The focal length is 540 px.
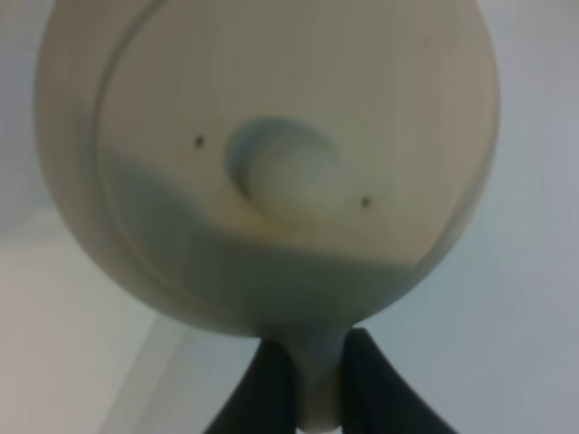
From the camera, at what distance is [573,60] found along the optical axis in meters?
0.28

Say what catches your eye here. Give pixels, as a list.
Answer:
- teapot [271,136]

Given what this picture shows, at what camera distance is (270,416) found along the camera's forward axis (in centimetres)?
8.4

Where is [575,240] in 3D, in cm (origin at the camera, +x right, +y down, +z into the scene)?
(16.5, 1.1, 31.6)

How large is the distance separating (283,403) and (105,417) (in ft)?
0.98

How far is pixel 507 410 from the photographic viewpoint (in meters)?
0.36

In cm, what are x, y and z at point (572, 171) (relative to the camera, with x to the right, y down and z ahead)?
(15.4, -2.7, 29.8)

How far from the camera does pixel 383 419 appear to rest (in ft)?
0.27

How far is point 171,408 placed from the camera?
0.41 metres

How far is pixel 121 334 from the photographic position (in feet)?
1.00

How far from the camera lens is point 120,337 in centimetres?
30.5

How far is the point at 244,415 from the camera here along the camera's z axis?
0.278ft
